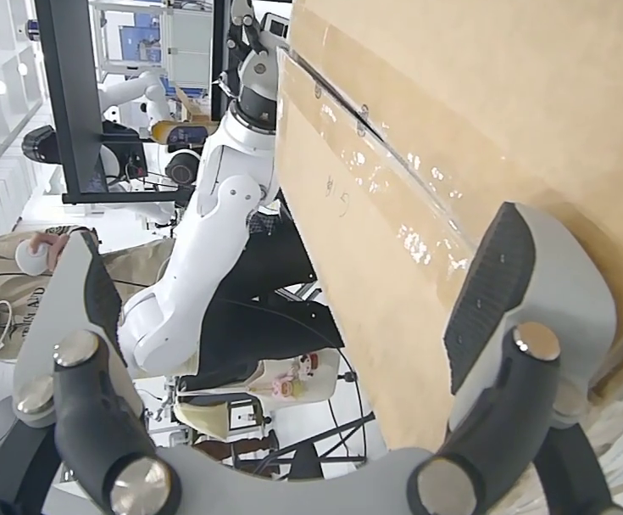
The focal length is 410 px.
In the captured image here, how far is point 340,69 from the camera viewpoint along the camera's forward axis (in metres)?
0.205

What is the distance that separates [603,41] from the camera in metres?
0.078

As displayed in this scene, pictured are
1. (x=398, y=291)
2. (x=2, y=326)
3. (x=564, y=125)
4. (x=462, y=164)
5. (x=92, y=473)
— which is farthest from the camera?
(x=2, y=326)

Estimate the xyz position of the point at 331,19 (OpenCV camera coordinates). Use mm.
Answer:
(11, -129, 208)

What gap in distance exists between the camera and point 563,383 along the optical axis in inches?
3.07

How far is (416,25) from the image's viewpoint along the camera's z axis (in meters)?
0.138

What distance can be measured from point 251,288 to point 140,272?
0.257 metres

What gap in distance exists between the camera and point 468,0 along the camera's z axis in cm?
11.3

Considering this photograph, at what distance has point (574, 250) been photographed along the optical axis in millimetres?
85

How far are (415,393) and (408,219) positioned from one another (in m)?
0.068

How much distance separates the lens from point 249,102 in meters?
0.429

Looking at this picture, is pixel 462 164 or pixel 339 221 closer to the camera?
pixel 462 164

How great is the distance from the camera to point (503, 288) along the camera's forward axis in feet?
0.283

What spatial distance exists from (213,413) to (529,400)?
1474 mm

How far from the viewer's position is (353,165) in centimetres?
20.1

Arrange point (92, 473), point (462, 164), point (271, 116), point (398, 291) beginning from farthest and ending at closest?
1. point (271, 116)
2. point (398, 291)
3. point (462, 164)
4. point (92, 473)

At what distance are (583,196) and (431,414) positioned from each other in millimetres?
101

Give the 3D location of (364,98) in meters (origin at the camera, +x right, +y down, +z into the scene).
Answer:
(0.024, -0.072, 0.183)

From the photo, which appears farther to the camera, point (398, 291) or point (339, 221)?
point (339, 221)

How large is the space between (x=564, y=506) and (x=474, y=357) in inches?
1.05

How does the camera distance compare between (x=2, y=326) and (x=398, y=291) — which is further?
(x=2, y=326)

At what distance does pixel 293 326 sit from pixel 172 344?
0.423 m

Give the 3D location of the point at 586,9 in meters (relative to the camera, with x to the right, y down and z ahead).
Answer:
(0.061, -0.054, 0.080)
